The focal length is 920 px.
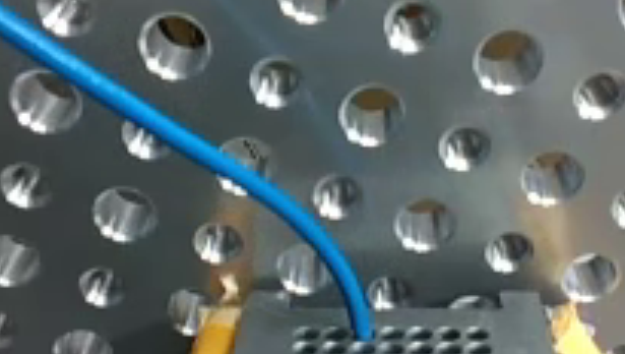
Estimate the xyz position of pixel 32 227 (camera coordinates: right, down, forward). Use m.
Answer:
(-0.042, 0.008, 0.140)

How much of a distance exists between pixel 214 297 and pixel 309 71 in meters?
0.042

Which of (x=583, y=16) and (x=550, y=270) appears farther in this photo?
(x=550, y=270)

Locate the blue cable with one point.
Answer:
(50, 59)

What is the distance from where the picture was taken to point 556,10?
0.396 feet

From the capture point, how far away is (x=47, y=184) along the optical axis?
5.44 inches

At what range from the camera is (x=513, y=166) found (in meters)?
0.133

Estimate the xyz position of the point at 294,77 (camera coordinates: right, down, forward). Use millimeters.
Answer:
(-3, -14, 129)

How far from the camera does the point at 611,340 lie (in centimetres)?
14.9

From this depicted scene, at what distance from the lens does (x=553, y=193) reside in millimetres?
136

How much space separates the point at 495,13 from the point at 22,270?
8.2cm

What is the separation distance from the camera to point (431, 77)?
126 mm

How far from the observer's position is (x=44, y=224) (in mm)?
140

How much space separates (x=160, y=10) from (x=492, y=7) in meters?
0.044

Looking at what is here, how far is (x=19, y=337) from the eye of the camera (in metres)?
0.151
